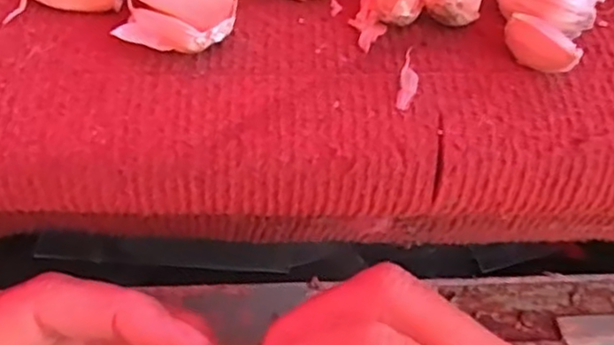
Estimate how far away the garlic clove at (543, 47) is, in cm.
20.5
